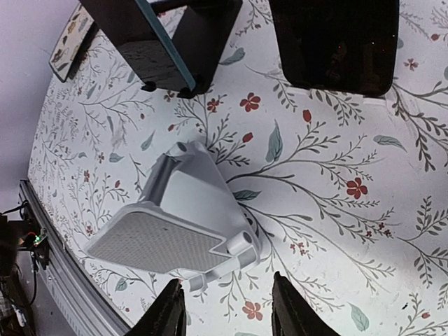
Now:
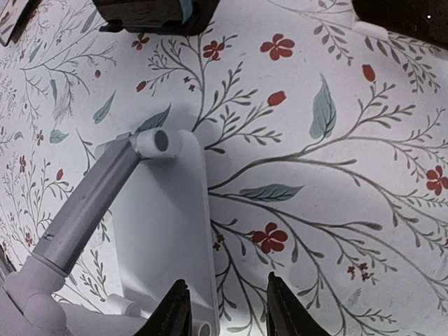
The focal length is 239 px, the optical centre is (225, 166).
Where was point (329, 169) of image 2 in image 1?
[277, 181]
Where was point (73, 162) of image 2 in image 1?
[127, 176]
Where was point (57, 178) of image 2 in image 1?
[115, 186]
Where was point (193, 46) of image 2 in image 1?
[201, 102]
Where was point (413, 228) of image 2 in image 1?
[336, 221]
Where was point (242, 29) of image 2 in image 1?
[230, 90]
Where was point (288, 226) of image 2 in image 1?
[252, 215]
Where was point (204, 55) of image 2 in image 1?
[207, 108]
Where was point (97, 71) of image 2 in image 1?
[142, 114]
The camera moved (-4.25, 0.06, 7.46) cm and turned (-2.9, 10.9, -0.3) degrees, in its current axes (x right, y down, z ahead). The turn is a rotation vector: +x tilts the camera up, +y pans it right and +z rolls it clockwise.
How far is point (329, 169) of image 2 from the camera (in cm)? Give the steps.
Match in image 1: (277, 181)
Lens distortion: too large to triangulate
Depth by eye: about 10.1 cm
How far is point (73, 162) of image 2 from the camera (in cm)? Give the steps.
Match in image 1: (127, 176)
Lens distortion: too large to triangulate
Depth by eye: about 15.4 cm
